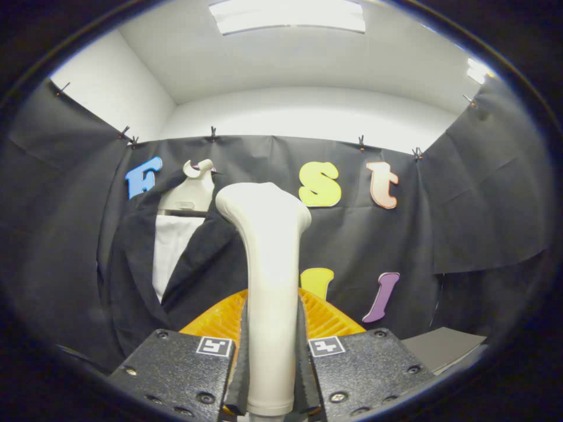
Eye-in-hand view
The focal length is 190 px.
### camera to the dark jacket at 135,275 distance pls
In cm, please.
around 24.0 cm

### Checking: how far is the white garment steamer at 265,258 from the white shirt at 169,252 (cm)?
around 27.4 cm

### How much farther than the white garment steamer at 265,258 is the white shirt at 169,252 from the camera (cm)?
around 18.3 cm

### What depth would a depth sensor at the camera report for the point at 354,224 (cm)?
around 76.4 cm

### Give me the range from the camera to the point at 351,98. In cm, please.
around 135.0 cm

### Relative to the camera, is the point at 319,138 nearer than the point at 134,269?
no

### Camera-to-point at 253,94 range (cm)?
around 169.1 cm

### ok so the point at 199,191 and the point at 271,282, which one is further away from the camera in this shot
the point at 199,191

